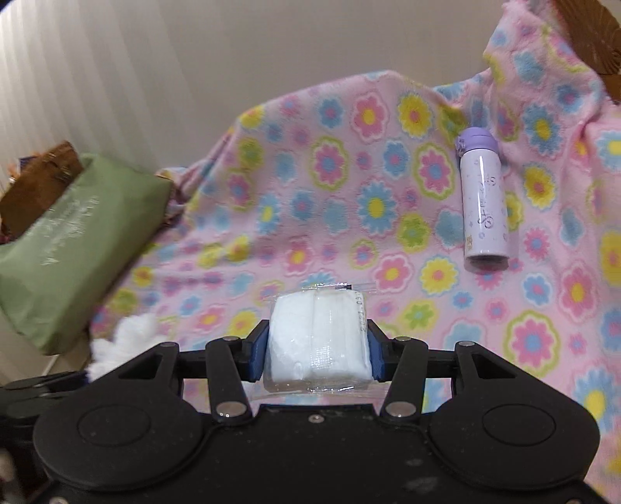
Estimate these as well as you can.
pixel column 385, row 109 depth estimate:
37.8 cm
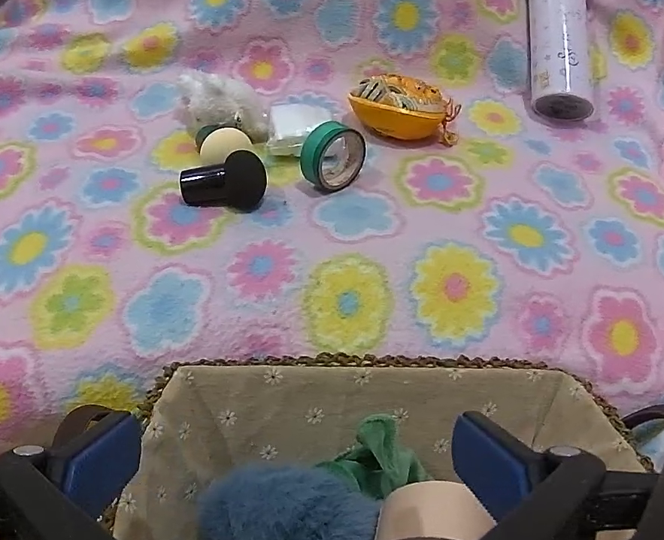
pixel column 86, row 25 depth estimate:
50.8 cm
